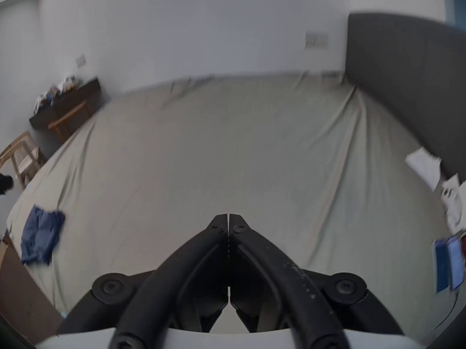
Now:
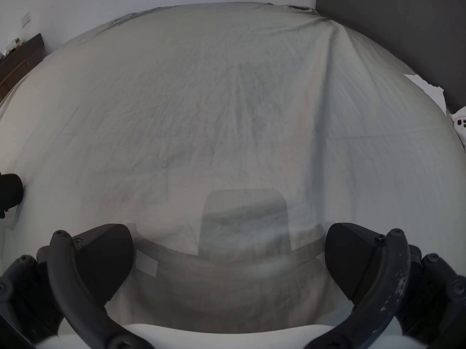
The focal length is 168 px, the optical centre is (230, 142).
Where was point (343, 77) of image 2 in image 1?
[347, 190]
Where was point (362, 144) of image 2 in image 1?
[342, 234]
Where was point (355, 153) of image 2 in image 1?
[337, 238]
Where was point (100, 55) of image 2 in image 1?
[195, 153]
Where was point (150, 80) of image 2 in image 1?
[251, 198]
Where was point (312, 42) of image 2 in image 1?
[337, 152]
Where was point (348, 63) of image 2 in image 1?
[356, 173]
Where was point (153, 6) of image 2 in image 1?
[207, 75]
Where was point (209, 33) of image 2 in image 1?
[272, 148]
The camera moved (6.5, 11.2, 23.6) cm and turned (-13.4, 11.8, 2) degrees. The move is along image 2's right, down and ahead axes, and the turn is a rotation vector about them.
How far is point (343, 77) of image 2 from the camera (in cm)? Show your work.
Match in image 1: (347, 190)
Lens distortion: too large to triangulate
Depth ≈ 18.7 cm
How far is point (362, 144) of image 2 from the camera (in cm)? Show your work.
Match in image 1: (342, 234)
Lens distortion: too large to triangulate
Depth ≈ 11.5 cm
